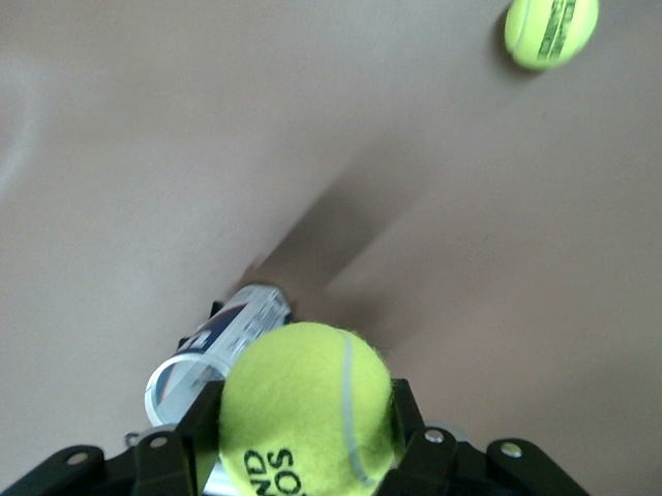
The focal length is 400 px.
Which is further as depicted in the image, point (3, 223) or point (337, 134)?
point (3, 223)

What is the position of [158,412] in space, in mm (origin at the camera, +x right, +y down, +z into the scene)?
(-128, 120, 291)

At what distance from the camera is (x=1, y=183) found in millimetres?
462

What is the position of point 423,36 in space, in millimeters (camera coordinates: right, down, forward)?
(85, -200, 373)

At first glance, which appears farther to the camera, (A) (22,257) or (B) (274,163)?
(A) (22,257)

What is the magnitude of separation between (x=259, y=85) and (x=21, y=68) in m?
0.247

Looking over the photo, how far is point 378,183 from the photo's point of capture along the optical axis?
435mm

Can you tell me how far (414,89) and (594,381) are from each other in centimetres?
45.2

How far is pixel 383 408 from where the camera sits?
137 millimetres

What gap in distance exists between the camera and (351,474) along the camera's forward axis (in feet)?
0.407

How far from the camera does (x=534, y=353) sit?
1.697 ft

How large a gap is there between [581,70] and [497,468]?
0.407m

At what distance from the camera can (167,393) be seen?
299mm

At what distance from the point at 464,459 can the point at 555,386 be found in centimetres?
52.1

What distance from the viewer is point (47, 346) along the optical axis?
0.560 m

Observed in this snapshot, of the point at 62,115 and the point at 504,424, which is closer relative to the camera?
the point at 62,115

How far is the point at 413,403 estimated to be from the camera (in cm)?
13.5
